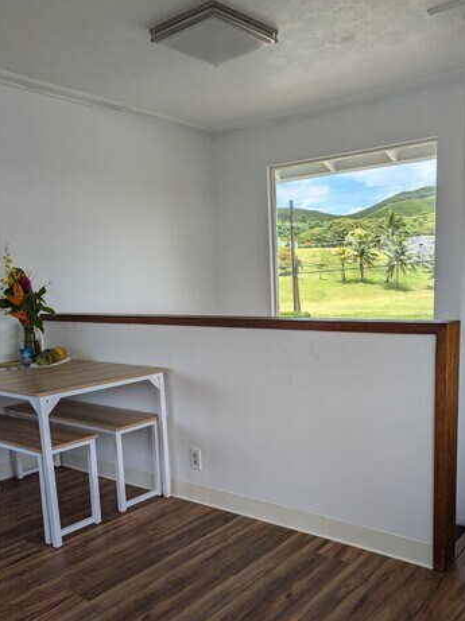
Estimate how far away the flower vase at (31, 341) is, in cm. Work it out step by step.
Endpoints: (32, 325), (33, 358)
Real size ≈ 20.6 cm
Apparent size = √((33 − 32)² + (358 − 325)²) = 33 px
Focal length ≈ 540 px
Distance from the camera = focal length × real size / apparent size = 540 × 20.6 / 33 = 337.1 cm
